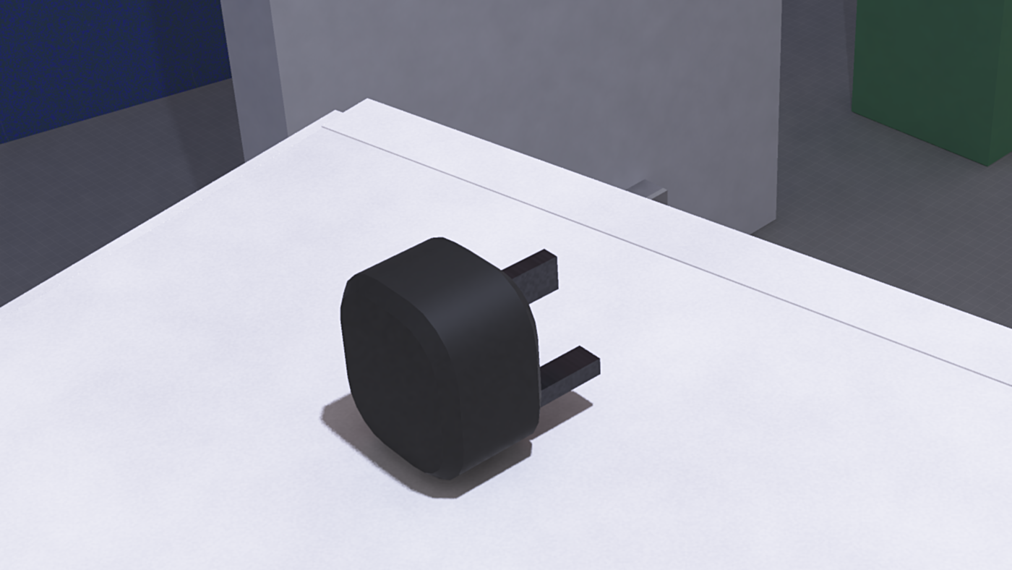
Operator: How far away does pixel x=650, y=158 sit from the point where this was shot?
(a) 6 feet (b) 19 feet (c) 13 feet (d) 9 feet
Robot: d
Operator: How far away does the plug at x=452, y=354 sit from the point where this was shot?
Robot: 1 foot.
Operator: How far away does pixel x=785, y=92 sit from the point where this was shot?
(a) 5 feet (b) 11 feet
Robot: b
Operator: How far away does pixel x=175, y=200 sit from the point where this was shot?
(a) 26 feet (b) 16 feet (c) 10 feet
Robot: c
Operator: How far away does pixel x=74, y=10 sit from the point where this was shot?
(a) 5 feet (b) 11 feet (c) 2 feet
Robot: b
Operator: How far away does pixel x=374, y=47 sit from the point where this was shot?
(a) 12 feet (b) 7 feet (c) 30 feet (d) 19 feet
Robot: b
